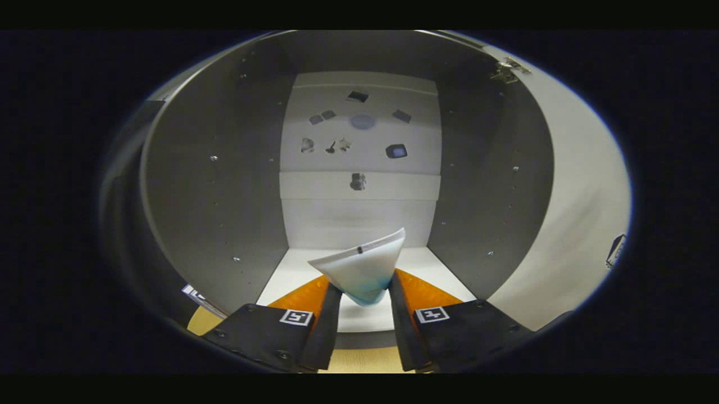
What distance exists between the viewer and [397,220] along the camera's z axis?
0.376 metres

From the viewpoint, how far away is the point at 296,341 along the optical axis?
2.05 inches
